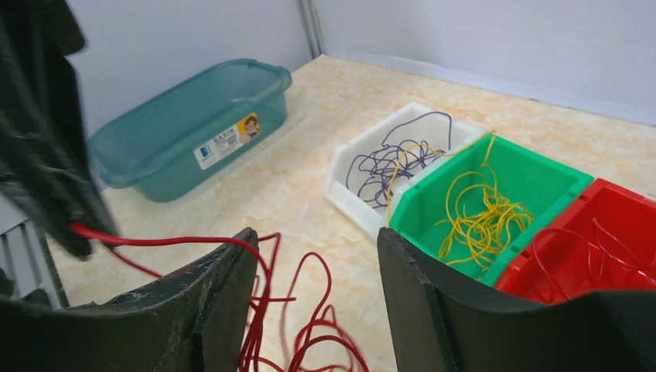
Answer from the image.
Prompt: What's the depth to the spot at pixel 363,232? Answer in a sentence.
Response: The range from the camera to the spot at pixel 363,232 is 43.2 cm.

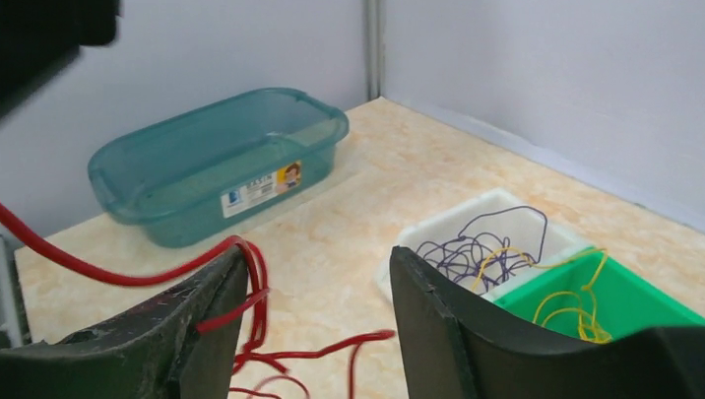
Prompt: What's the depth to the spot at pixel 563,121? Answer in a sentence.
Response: The range from the camera to the spot at pixel 563,121 is 66.9 cm.

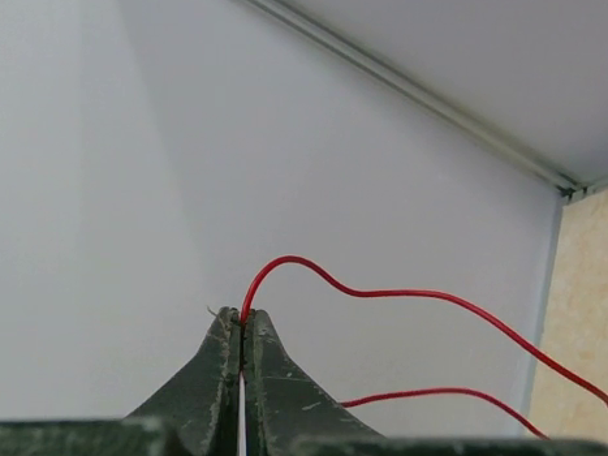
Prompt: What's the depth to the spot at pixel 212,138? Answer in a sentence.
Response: The range from the camera to the spot at pixel 212,138 is 80.6 cm.

